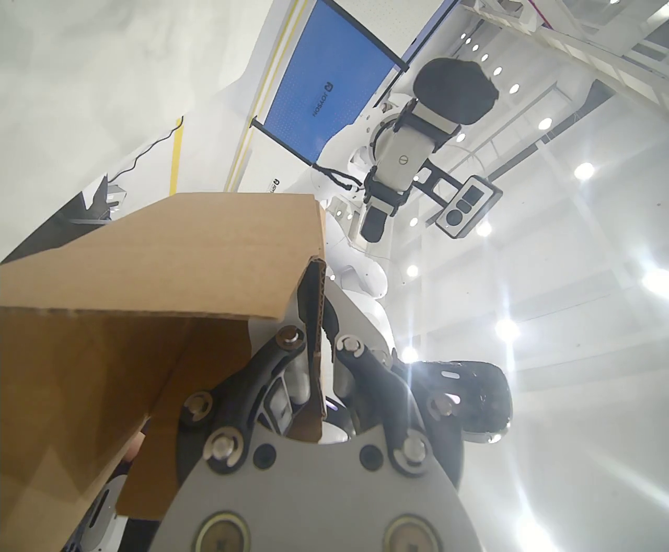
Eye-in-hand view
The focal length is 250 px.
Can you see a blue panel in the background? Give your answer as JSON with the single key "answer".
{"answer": "yes"}

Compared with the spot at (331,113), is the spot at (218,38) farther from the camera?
nope

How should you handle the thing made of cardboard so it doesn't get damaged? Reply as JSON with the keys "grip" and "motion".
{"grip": "Hold it firmly enough not to slip, but gently enough not to crush or tear the cardboard", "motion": "Move slowly and smoothly so it doesn't bend or swing into anything"}

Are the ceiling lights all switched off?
No, many of the ceiling lights are shining brightly.

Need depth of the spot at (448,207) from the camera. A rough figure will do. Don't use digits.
twenty-eight centimetres

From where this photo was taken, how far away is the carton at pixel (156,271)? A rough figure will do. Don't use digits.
seven centimetres

